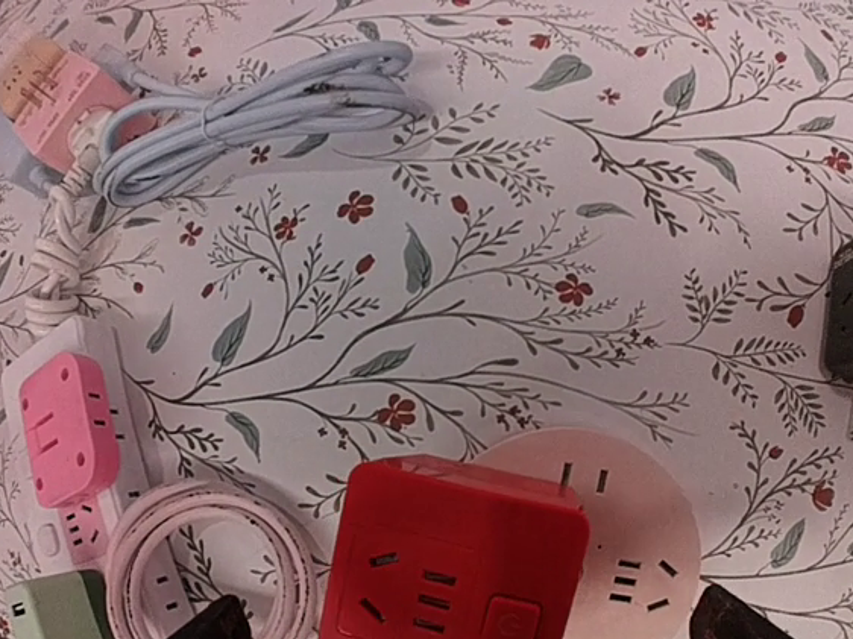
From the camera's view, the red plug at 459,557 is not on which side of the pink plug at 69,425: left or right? Left.
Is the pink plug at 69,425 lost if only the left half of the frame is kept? No.
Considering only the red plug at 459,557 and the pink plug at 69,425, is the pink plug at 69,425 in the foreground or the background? The background.
